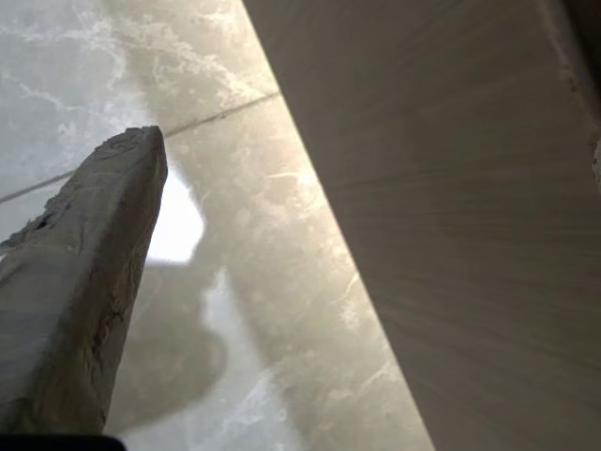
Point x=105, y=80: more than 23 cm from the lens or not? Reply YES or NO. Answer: YES
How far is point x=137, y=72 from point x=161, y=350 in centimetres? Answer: Around 26.7 cm
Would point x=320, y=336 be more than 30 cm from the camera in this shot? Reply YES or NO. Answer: YES
